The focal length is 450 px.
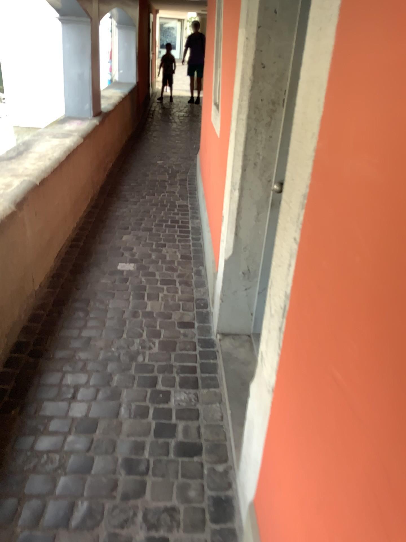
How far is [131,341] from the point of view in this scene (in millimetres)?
2322

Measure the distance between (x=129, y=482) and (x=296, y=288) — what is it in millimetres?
1093

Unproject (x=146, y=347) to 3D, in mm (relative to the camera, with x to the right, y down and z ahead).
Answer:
(-288, 420, 2289)

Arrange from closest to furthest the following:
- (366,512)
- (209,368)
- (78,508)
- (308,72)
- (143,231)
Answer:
1. (366,512)
2. (308,72)
3. (78,508)
4. (209,368)
5. (143,231)

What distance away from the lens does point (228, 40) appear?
3.17m

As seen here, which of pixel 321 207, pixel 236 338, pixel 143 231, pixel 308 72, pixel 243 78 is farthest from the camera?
pixel 143 231

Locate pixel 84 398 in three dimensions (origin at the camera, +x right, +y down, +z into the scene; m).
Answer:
(-0.51, 0.58, 1.95)

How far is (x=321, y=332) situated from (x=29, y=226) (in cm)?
204

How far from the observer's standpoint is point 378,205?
534mm

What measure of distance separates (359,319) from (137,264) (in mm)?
2544

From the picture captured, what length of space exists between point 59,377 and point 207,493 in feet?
2.86

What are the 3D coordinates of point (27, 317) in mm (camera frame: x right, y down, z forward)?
(-938, 282, 2402)

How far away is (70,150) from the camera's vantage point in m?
3.23

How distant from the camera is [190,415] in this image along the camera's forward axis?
1911mm

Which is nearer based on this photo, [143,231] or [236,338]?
[236,338]

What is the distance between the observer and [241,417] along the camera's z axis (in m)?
1.87

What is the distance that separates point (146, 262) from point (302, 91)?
2.25 m

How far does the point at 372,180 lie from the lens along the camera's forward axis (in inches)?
22.0

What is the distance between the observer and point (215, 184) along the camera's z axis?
296cm

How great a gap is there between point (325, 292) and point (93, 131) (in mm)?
3714

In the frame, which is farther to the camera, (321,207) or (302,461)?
(302,461)

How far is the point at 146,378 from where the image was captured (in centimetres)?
209
